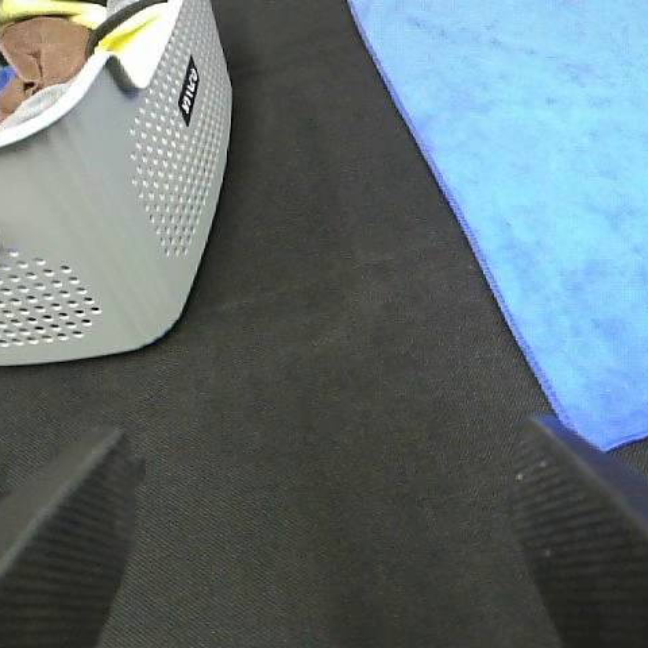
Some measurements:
**Question:** How far must I translate sideways so my jaws align with the towel at (602, 174)? (in centimetres)
**Answer:** Right: 21.7 cm

**Question:** How far must I translate sideways so my jaws align with the basket at (76, 257)? (in centimetres)
**Answer:** Left: 13.0 cm

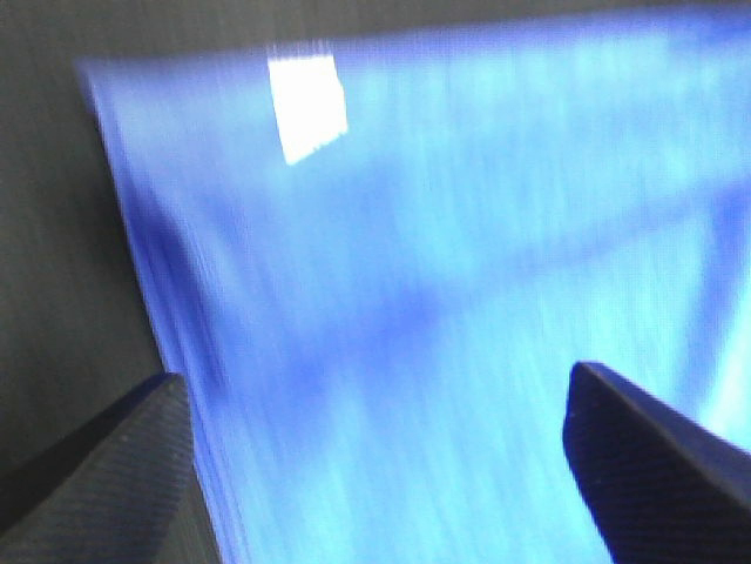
**Question:** How far must I translate sideways so my jaws align with the small white tag at (308, 109)? (in centimetres)
**Answer:** Left: 2.2 cm

